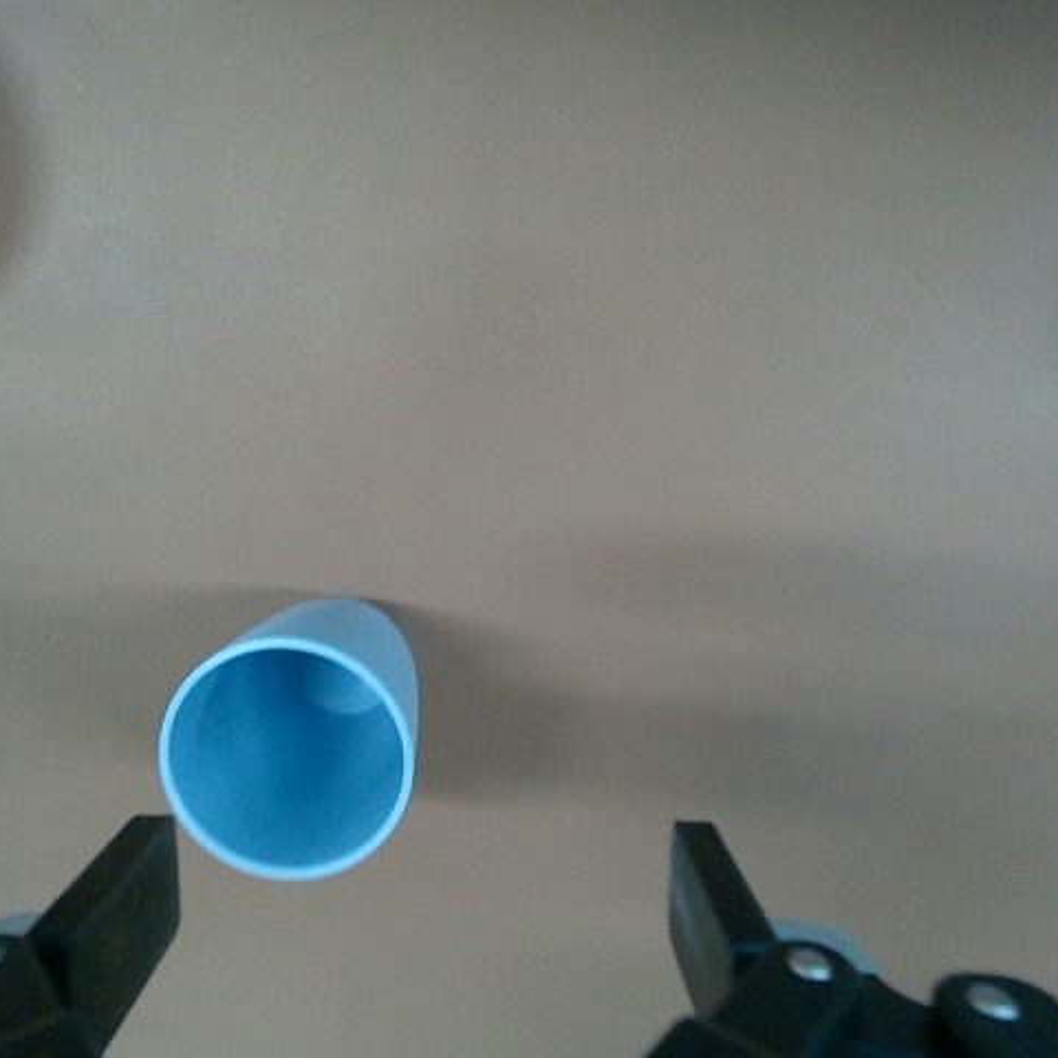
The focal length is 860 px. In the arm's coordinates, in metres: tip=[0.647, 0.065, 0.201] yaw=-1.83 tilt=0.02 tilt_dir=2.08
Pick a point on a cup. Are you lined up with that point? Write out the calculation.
Cup: pixel (289, 737)
Where the gripper would land: (465, 612)
Gap right in the image ~ -0.068 m
Gap up in the image ~ -0.043 m
Image right, in the arm's axes = (cos(yaw), sin(yaw)) = (cos(-1.83), sin(-1.83)) = (-0.256, -0.967)
Image up, in the arm's axes = (-sin(yaw), cos(yaw)) = (0.967, -0.256)
Move = gap right * image right + gap up * image up = -0.068 * (-0.256, -0.967) + (-0.043) * (0.967, -0.256) = (-0.024, 0.077) m
Goal = tip + move = (0.647, 0.065) + (-0.024, 0.077) = (0.623, 0.142) m
Distance to move = sqrt((-0.024)**2 + 0.077**2) = 0.081 m
Lined up (within 0.02 m)? 0.081 >= 0.02, so no
